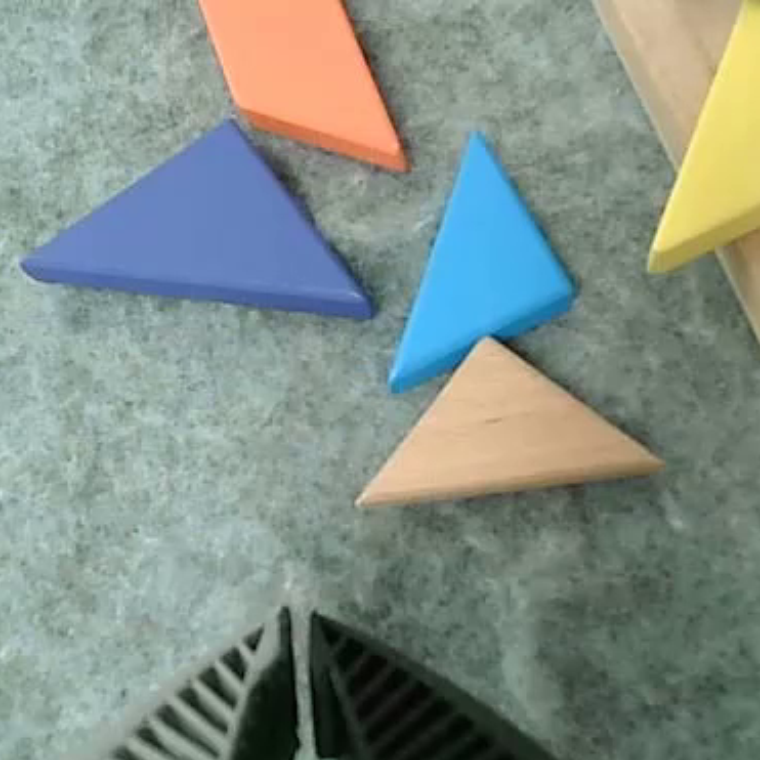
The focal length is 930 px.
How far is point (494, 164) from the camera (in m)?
0.16
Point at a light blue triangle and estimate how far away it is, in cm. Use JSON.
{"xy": [486, 263], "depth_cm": 15.2}
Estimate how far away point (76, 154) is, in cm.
17.8
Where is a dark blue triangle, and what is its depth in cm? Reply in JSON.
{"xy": [207, 224], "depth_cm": 16.0}
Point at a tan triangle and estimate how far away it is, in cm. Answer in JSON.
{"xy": [507, 435], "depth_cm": 14.4}
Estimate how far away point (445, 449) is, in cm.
14.5
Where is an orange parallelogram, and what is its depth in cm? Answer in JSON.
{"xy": [300, 72], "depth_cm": 16.8}
